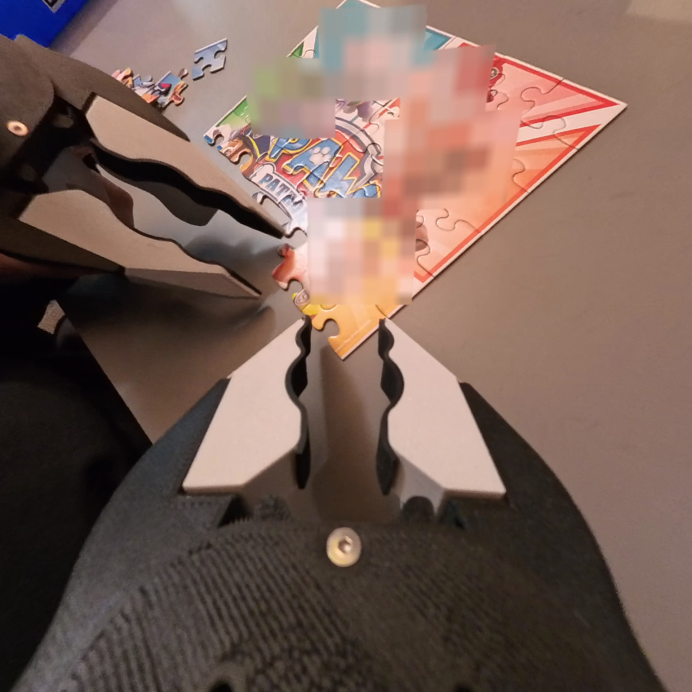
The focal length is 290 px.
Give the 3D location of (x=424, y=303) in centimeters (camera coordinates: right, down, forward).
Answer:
(4.2, -2.3, 15.4)

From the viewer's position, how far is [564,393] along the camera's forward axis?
0.13m

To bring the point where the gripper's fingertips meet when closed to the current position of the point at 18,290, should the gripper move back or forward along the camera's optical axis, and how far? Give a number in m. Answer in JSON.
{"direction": "forward", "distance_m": 0.062}

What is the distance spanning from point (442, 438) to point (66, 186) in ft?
0.67

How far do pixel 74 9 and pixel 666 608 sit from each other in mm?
774

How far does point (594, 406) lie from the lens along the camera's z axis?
122 millimetres

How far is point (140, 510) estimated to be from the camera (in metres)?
0.06

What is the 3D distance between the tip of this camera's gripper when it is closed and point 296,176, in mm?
121

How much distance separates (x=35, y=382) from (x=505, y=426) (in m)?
0.29

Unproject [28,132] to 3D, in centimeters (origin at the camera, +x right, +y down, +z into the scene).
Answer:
(-13.4, -9.0, 12.2)

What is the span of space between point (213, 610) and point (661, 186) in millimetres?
223

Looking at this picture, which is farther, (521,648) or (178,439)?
(178,439)

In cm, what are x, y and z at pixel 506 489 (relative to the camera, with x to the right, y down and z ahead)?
(3.5, 3.1, 6.3)

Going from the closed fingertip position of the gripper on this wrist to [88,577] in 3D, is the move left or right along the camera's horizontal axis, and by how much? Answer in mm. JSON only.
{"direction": "left", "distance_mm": 44}

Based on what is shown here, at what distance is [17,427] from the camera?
18.2 centimetres

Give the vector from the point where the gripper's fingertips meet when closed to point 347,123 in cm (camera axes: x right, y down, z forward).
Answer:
(0.1, -14.1, 5.0)

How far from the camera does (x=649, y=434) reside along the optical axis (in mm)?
114

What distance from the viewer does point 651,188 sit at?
0.452ft

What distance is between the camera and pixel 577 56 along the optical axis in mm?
167

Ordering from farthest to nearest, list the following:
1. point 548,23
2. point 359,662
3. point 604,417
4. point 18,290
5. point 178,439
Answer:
point 18,290
point 548,23
point 604,417
point 178,439
point 359,662

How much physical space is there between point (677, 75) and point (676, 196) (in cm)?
7.2

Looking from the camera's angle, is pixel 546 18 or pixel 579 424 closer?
pixel 579 424

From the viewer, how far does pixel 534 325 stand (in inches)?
5.37

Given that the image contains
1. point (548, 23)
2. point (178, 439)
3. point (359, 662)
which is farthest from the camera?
point (548, 23)

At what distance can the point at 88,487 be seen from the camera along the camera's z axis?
0.580 feet

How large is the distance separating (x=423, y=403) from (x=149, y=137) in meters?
0.18

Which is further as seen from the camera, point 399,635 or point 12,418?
point 12,418
